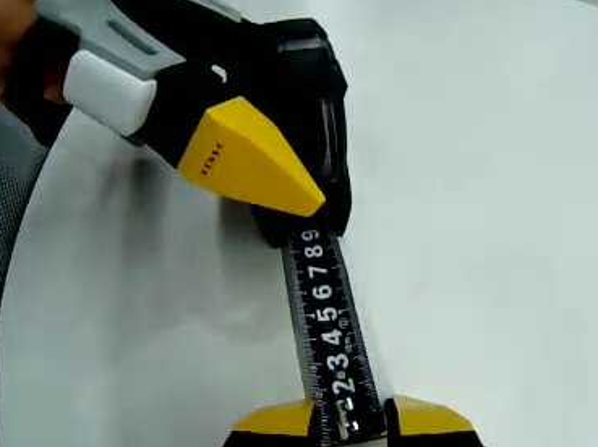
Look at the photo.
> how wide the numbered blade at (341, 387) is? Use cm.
2.2 cm.
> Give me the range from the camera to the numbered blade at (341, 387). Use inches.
4.4 in.
